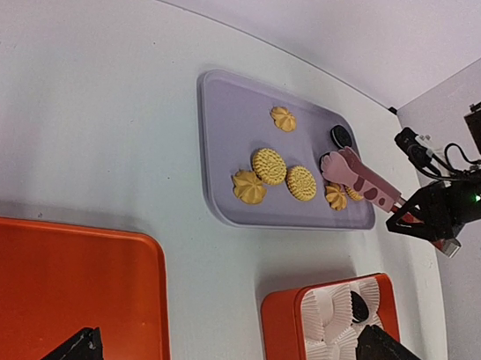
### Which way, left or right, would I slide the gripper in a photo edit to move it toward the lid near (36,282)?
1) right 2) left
2)

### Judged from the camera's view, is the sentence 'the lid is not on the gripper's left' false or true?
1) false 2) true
1)

